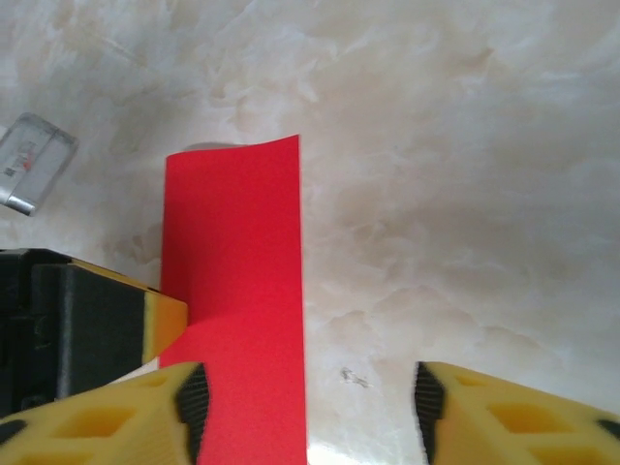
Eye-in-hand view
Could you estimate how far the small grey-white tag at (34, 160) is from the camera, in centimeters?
16.9 cm.
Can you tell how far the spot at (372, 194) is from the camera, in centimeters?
18.3 cm.
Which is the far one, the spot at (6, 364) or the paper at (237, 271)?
The paper at (237, 271).
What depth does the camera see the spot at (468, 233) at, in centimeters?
16.0 cm.
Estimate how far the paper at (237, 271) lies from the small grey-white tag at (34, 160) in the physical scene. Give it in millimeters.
110 mm.
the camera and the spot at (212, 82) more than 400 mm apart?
No.
